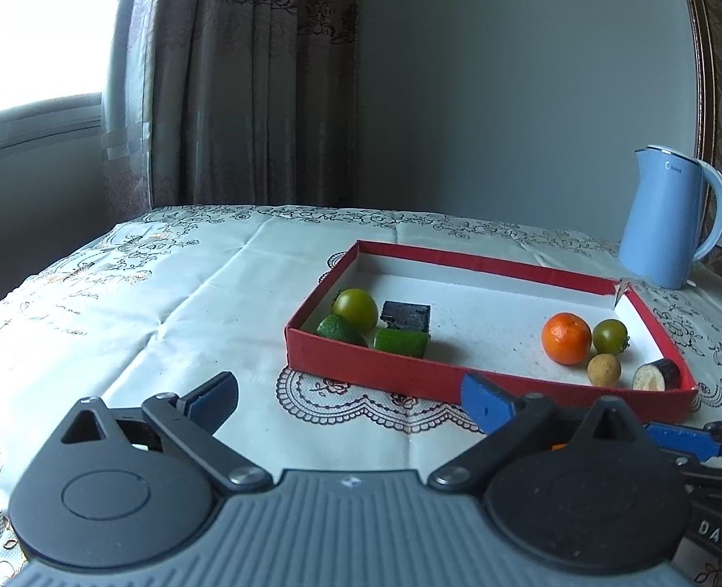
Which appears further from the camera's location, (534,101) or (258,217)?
(534,101)

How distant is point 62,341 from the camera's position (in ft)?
0.735

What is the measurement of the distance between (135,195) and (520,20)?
52.13 inches

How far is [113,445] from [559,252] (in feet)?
1.993

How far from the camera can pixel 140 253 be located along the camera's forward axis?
0.414 meters

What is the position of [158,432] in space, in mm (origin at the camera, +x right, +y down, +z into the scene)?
(-53, 37, 76)

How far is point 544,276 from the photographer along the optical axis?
1.129ft

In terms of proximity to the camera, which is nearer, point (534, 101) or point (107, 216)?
point (107, 216)

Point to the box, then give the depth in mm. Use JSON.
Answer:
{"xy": [454, 375], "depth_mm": 198}

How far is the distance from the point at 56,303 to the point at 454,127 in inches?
48.08

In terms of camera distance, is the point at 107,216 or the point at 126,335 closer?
the point at 126,335

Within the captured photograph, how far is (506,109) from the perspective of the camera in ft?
3.312

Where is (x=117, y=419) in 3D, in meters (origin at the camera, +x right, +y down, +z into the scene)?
(-0.070, 0.036, 0.078)

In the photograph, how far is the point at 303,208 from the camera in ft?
2.084

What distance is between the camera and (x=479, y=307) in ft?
1.069

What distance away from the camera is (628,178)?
899mm

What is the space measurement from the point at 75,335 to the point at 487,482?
1.084ft

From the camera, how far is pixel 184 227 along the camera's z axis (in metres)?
0.498
